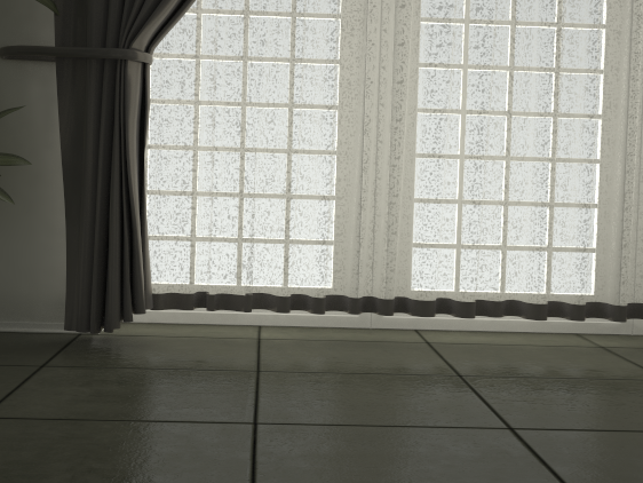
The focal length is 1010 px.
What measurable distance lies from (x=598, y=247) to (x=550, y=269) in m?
0.19

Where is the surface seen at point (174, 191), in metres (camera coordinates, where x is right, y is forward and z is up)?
(-0.50, 3.44, 0.17)

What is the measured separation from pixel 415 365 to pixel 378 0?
4.08ft

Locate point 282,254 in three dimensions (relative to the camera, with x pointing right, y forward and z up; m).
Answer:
(-0.13, 3.43, -0.04)

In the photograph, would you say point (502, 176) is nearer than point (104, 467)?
No

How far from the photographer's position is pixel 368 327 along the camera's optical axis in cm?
381

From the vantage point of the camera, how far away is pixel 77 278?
329 centimetres

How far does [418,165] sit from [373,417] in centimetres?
129

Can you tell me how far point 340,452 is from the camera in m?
2.08

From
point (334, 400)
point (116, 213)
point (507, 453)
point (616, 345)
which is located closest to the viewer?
point (507, 453)

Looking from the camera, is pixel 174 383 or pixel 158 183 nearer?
pixel 174 383

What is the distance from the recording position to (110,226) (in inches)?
124

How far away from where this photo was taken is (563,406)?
258cm

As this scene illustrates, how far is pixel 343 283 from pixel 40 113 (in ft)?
3.94

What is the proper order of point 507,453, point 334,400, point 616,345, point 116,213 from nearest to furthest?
point 507,453
point 334,400
point 116,213
point 616,345

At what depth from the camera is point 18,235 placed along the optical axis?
3.48 m

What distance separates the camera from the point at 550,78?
3433 millimetres

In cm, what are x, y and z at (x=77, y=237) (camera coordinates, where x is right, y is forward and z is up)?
(-80, 330, 1)

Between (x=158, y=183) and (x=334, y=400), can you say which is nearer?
(x=334, y=400)

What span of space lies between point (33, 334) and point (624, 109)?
2165 millimetres

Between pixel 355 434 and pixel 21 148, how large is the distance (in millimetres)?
1814

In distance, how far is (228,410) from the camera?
2.42 meters

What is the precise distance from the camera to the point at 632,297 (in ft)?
11.8
